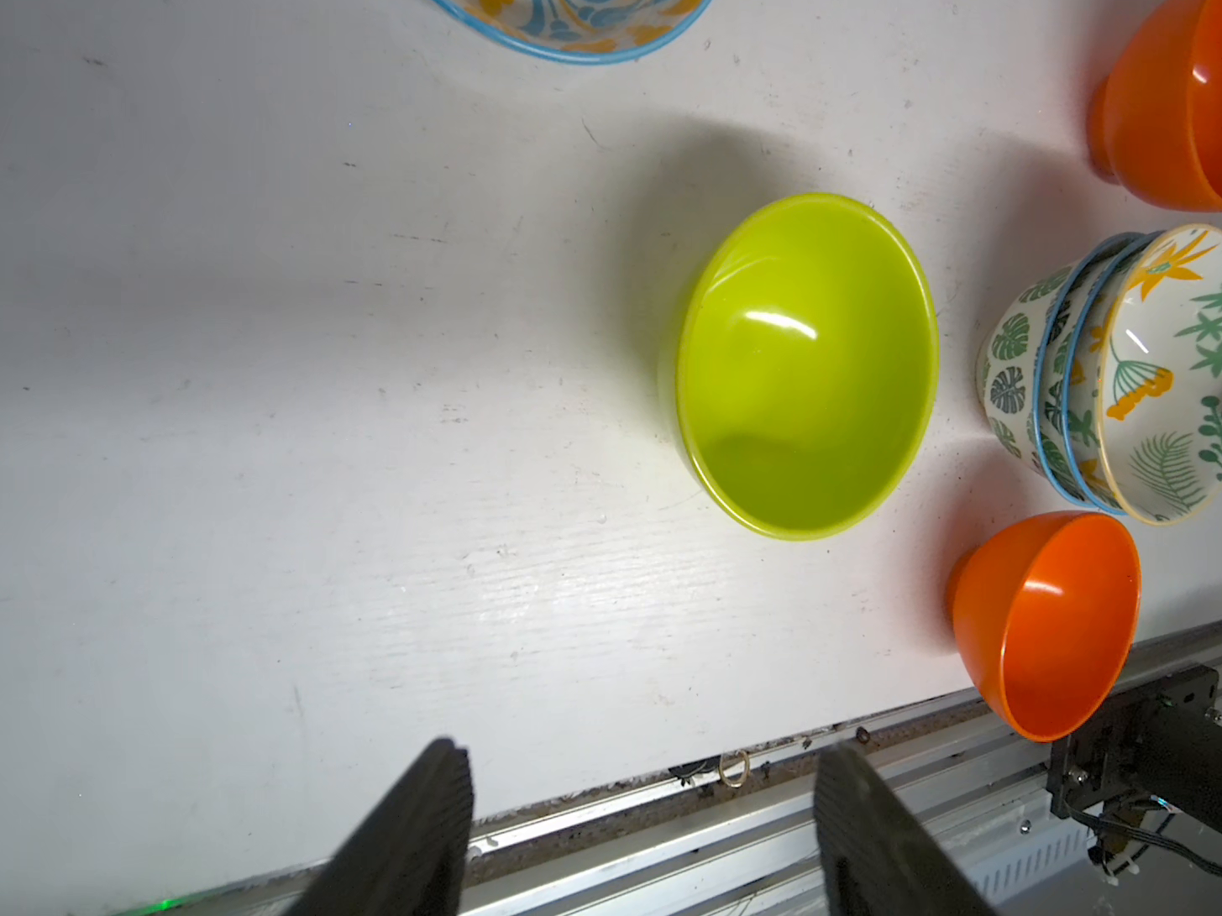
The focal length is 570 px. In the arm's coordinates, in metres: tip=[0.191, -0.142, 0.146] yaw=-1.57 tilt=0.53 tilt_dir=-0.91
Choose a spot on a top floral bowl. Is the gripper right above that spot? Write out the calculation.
Top floral bowl: at (577, 9)
Where the gripper would land: (498, 537)
Offset right in the picture ≈ 0.030 m
Offset up in the picture ≈ 0.172 m
Picture right, in the arm's axes = (cos(yaw), sin(yaw)) = (cos(-1.57), sin(-1.57)) = (0.001, -1.000)
Picture up, in the arm's axes = (-sin(yaw), cos(yaw)) = (1.000, 0.001)
Move = offset right × picture right + offset up × picture up = 0.030 × (0.001, -1.000) + 0.172 × (1.000, 0.001) = (0.172, -0.030) m
New position = tip + move = (0.191, -0.142) + (0.172, -0.030) = (0.363, -0.172) m
Length of the move = √(0.172² + (-0.030)²) = 0.175 m
Lined up (within 0.02 m)? 0.175 ≥ 0.02, so no
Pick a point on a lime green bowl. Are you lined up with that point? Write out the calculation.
Lime green bowl: at (806, 363)
Where the gripper would land: (498, 537)
Offset right in the picture ≈ 0.127 m
Offset up in the picture ≈ 0.061 m
Picture right, in the arm's axes = (cos(yaw), sin(yaw)) = (cos(-1.57), sin(-1.57)) = (0.001, -1.000)
Picture up, in the arm's axes = (-sin(yaw), cos(yaw)) = (1.000, 0.001)
Move = offset right × picture right + offset up × picture up = 0.127 × (0.001, -1.000) + 0.061 × (1.000, 0.001) = (0.061, -0.127) m
New position = tip + move = (0.191, -0.142) + (0.061, -0.127) = (0.252, -0.269) m
Length of the move = √(0.061² + (-0.127)²) = 0.141 m
Lined up (within 0.02 m)? 0.141 ≥ 0.02, so no
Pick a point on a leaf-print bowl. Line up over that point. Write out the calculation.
Leaf-print bowl: at (1176, 345)
Where the gripper would land: (498, 537)
Offset right in the picture ≈ 0.316 m
Offset up in the picture ≈ 0.069 m
Picture right, in the arm's axes = (cos(yaw), sin(yaw)) = (cos(-1.57), sin(-1.57)) = (0.001, -1.000)
Picture up, in the arm's axes = (-sin(yaw), cos(yaw)) = (1.000, 0.001)
Move = offset right × picture right + offset up × picture up = 0.316 × (0.001, -1.000) + 0.069 × (1.000, 0.001) = (0.069, -0.316) m
New position = tip + move = (0.191, -0.142) + (0.069, -0.316) = (0.260, -0.458) m
Length of the move = √(0.069² + (-0.316)²) = 0.323 m
Lined up already (within 0.02 m)? 0.323 ≥ 0.02, so no
